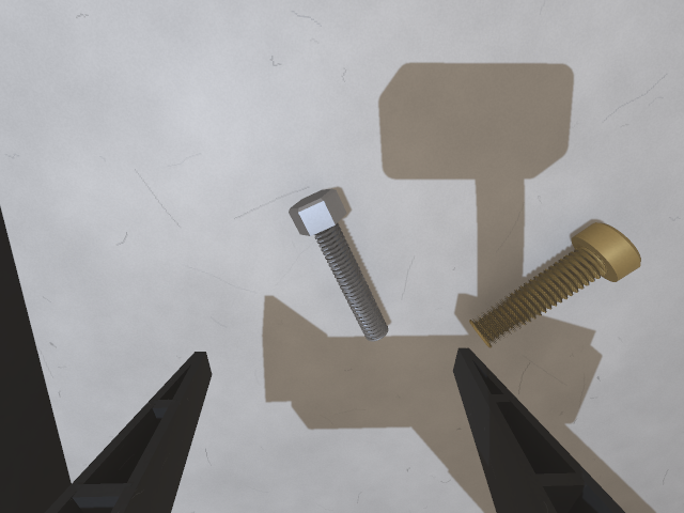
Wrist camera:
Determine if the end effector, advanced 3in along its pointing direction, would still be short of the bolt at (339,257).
Nope.
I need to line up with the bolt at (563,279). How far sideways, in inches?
Right by 3.9in.
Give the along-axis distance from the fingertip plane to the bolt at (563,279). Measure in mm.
Around 40mm.
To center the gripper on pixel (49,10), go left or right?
Left.
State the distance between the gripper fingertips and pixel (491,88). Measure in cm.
Around 12.0cm.
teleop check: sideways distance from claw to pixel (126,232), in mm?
Left by 90mm.
